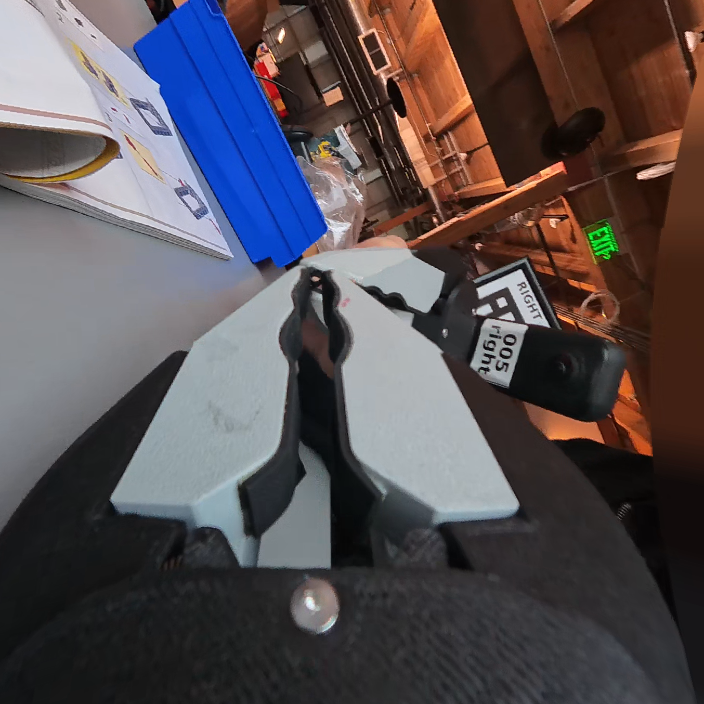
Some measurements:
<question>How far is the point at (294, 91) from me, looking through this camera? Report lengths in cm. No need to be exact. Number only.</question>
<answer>465</answer>
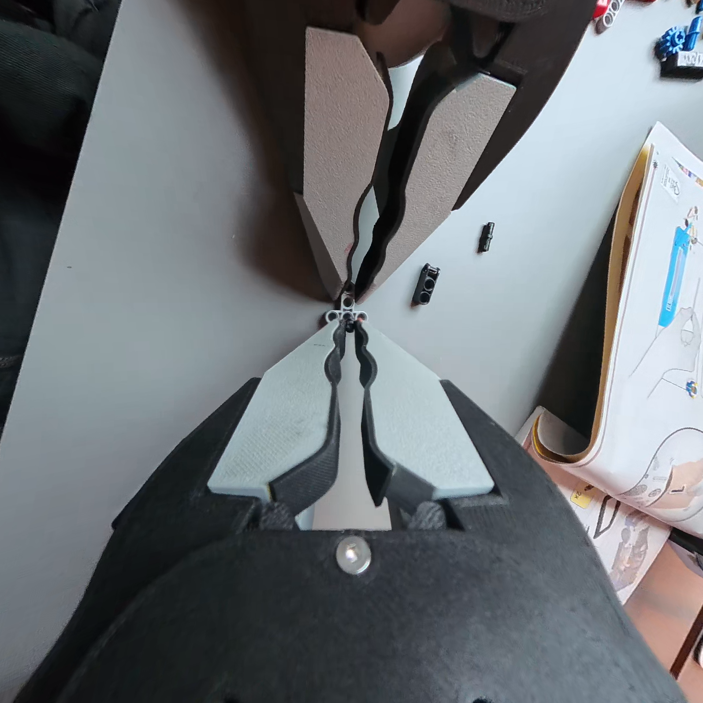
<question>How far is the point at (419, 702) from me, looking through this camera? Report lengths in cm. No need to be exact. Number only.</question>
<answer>4</answer>
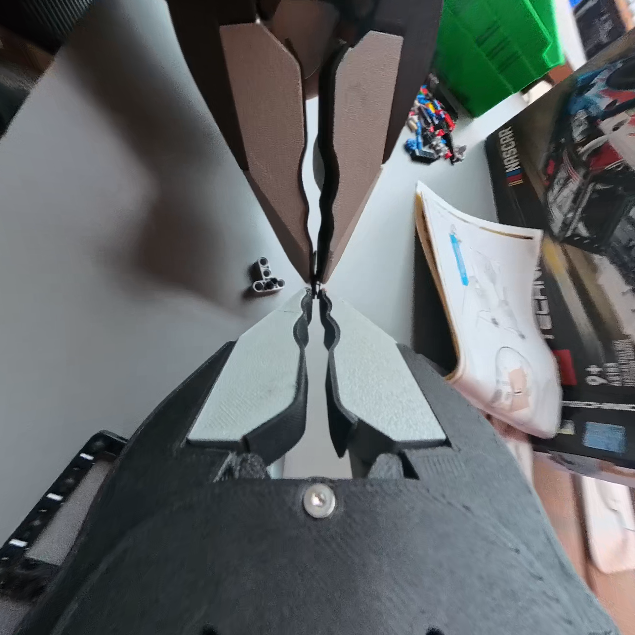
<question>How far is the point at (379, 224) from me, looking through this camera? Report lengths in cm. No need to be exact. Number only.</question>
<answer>25</answer>
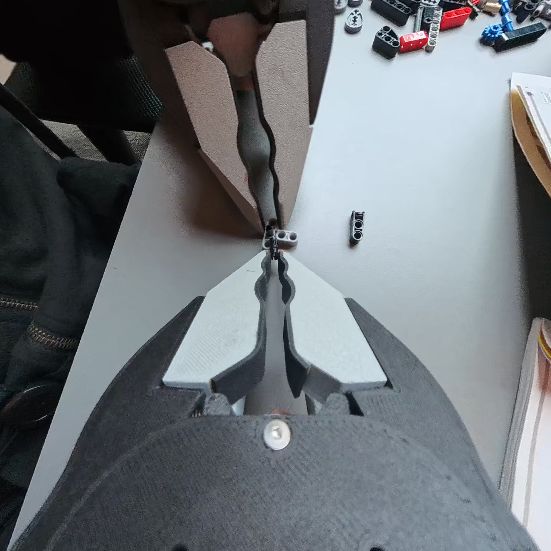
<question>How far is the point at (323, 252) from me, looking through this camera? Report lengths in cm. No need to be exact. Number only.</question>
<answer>16</answer>
